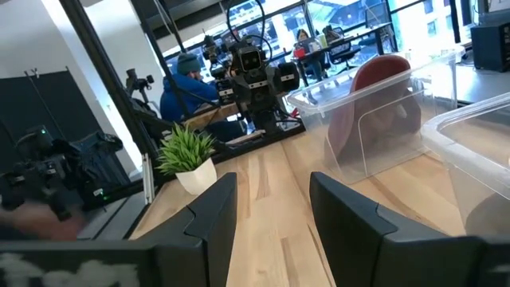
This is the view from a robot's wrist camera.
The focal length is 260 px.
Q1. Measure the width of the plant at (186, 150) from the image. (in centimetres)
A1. Best guess: 10.5 centimetres.

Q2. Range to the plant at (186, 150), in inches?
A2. It's 23.1 inches away.

